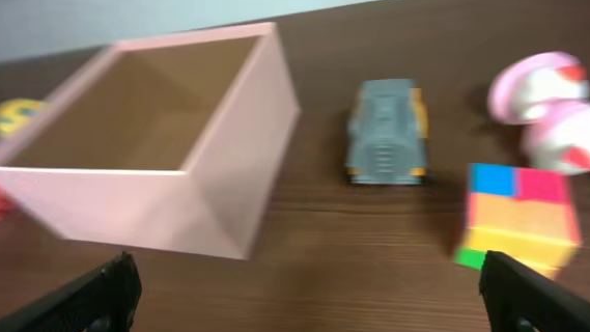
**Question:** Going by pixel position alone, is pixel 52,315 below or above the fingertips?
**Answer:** In the image, pixel 52,315 is below the fingertips.

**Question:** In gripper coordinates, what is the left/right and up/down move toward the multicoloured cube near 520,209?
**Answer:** You'd move 12.2 centimeters right and 3.7 centimeters down.

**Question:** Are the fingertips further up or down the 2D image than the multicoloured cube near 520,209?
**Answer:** In the 2D image, the fingertips appear further down.

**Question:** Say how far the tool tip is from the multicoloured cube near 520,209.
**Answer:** I estimate 15.4 centimeters.

